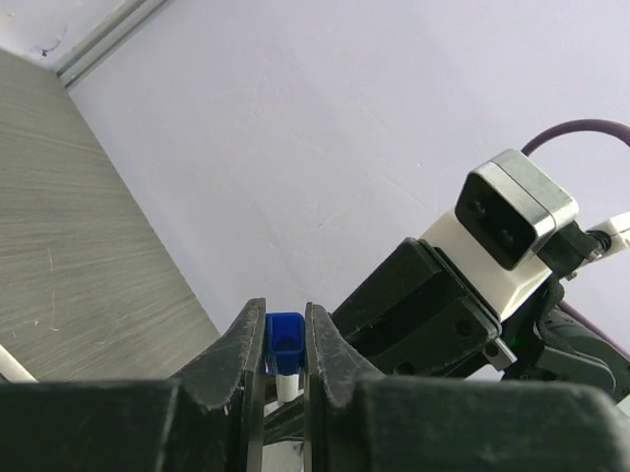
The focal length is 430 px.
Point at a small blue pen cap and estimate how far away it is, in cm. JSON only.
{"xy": [283, 327], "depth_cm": 12.7}
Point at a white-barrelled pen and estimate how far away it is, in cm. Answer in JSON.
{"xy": [7, 365], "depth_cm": 30.7}
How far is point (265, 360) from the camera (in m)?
0.12
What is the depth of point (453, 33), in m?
0.60
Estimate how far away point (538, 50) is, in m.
0.59
